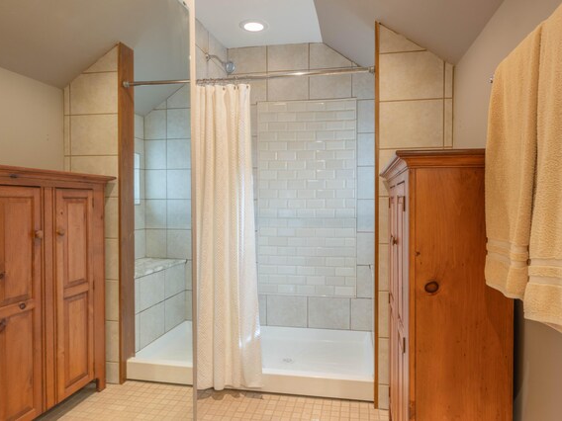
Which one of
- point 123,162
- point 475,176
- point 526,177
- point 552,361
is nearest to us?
point 526,177

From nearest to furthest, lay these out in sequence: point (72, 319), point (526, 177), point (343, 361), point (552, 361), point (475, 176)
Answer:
point (526, 177)
point (552, 361)
point (475, 176)
point (72, 319)
point (343, 361)

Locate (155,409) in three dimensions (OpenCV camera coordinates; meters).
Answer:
(-0.63, 1.00, 1.80)

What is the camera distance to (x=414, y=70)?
1.99 metres

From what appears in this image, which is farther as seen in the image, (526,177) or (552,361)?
(552,361)

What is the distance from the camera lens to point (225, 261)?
222 cm

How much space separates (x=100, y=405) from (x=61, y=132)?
3.90ft

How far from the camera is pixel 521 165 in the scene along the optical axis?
0.79m

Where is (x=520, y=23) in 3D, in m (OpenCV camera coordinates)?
(0.79, -0.62, 1.13)

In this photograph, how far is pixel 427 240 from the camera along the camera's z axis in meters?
1.16

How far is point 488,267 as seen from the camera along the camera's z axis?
1.02 meters

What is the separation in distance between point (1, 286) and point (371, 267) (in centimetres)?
244

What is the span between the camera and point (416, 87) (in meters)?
1.99

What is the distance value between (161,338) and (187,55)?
157cm

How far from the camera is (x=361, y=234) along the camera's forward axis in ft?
9.60

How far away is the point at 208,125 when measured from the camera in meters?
2.26

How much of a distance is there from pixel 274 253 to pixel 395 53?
71.7 inches

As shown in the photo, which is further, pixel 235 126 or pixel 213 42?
pixel 213 42

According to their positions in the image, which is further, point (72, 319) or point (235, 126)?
point (235, 126)

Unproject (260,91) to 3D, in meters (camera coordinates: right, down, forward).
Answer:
(-0.18, -1.05, 3.12)

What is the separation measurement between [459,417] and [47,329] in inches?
58.2

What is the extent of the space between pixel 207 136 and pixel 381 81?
3.64 feet

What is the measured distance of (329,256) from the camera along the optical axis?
2986 millimetres
